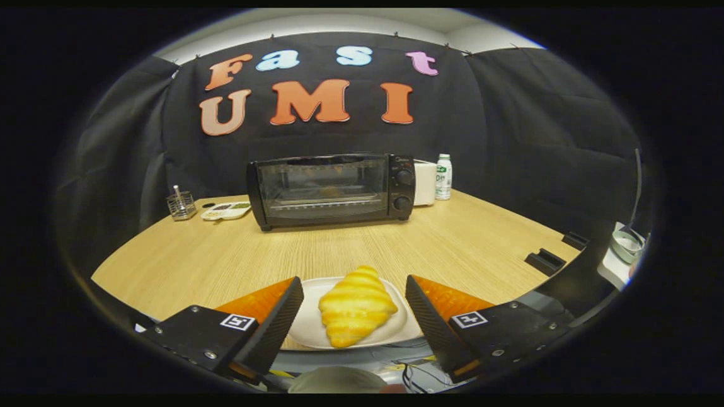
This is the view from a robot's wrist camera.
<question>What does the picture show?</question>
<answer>A two-fingered gripper is positioned around a croissant on a plate, with a black toaster oven on the wooden table beyond it.</answer>
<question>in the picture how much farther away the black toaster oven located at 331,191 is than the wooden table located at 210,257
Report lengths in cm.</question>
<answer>15.5</answer>
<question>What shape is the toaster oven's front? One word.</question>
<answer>Rectangular</answer>
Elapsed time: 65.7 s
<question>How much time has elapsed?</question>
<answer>The elapsed time is 65.7 s.</answer>
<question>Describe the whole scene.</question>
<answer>A gripper with two orange and black fingers reaches toward a croissant on a pale plate at the near edge of a wooden table. A black toaster oven stands farther back, with a white bottle to its right and a wire holder and a sectioned dish to its left. Colorful letters spelling "Fast UMI" hang on a black curtain behind the table.</answer>
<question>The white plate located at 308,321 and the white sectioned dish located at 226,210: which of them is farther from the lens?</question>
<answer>white sectioned dish</answer>
